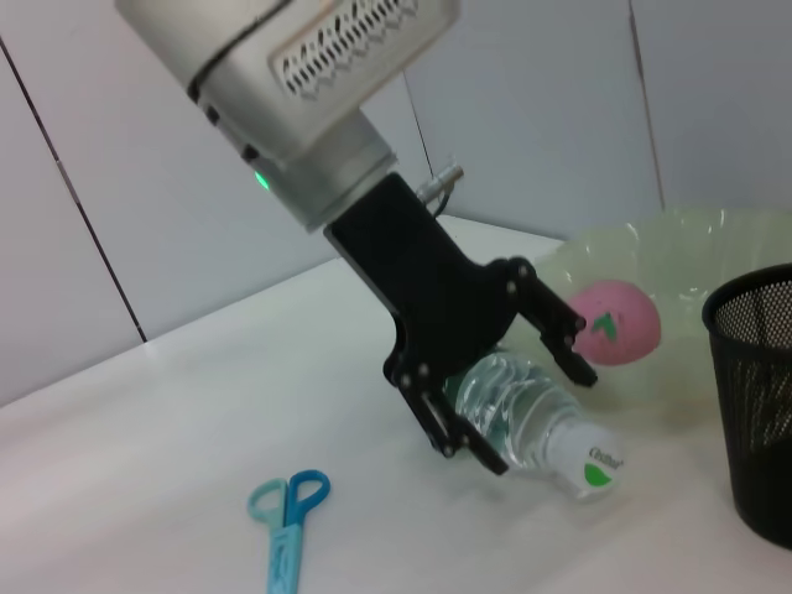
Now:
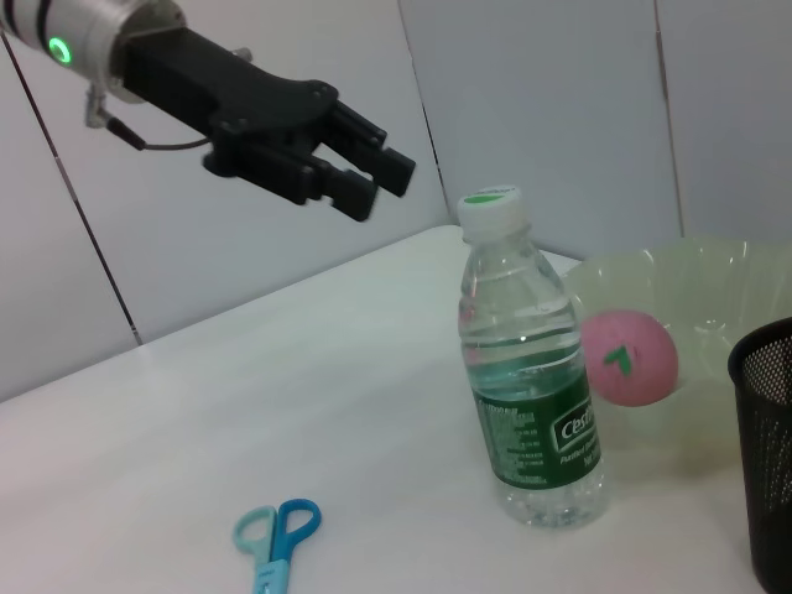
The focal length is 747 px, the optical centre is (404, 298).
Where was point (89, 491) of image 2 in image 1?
[105, 477]
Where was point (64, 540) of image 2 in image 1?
[85, 521]
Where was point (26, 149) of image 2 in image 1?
[27, 153]
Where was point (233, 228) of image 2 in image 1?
[230, 224]
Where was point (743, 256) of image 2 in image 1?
[721, 224]
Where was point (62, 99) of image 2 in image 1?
[60, 104]
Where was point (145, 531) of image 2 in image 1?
[162, 509]
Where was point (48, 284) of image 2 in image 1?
[54, 284]
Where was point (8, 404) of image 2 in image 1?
[19, 402]
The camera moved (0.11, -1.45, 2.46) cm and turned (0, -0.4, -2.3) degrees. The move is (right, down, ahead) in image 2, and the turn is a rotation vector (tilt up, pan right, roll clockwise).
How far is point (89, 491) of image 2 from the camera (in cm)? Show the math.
Same point in image 1: (105, 477)
Lens distortion: small
With the camera's turn undone = (105, 477) rotated by (0, 0.4, 2.3) degrees = (104, 464)
Disparity in y = 464 - 491 = -27 px
Pixels from centre = 464 - 298 = 166 px
Depth = (focal length * move down - pixels from centre * move ahead) / disparity = (747 * (-1.45) - 166 * 2.46) / (-27) = (-1083.15 - 408.36) / (-27) = -1491.51 / (-27) = 55.2 cm
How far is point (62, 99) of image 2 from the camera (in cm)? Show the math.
Same point in image 1: (60, 104)
Lens distortion: small
With the camera's turn undone = (60, 104) rotated by (0, 0.4, 2.3) degrees = (74, 91)
Disparity in x = 74 - 62 = 12 px
Pixels from centre = 74 - 404 = -330 px
Depth = (focal length * move right - pixels from centre * move ahead) / disparity = (747 * 0.11 - (-330) * 2.46) / 12 = (82.17 - (-811.8)) / 12 = 893.97 / 12 = 74.5 cm
